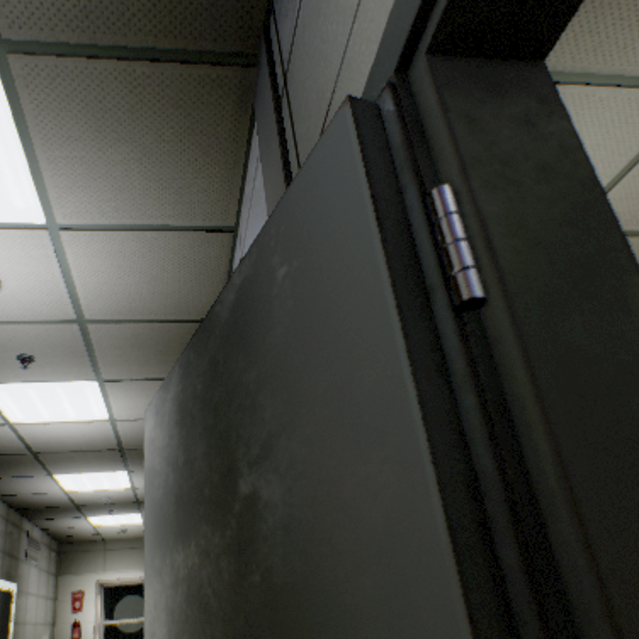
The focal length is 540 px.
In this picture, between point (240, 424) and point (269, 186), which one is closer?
point (240, 424)

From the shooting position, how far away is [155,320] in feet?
12.4

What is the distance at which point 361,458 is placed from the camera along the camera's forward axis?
0.74 m

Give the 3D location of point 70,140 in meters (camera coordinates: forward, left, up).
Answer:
(2.36, 1.11, 0.78)

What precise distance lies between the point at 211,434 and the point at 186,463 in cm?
22

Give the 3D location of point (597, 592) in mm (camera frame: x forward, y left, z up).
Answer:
(534, -260, -262)

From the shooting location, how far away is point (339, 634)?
0.73m

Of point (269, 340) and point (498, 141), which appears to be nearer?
point (498, 141)

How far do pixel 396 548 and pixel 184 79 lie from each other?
210 cm

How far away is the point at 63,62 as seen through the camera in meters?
2.06

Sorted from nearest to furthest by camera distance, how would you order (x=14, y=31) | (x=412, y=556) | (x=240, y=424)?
1. (x=412, y=556)
2. (x=240, y=424)
3. (x=14, y=31)

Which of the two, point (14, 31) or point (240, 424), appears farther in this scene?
point (14, 31)

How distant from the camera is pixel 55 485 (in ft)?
23.2

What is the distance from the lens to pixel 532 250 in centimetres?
74

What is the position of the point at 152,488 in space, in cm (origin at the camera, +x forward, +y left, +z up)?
(172, 56, -57)

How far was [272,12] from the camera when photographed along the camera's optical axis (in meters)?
2.07

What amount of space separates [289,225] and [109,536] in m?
12.2

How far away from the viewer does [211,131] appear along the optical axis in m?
2.47

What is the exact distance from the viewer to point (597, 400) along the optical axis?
2.10ft

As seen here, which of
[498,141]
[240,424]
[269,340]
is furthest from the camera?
[240,424]

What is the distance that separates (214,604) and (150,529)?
25.4 inches

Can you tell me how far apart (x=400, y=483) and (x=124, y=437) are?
18.7ft

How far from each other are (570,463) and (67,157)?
2.48 metres
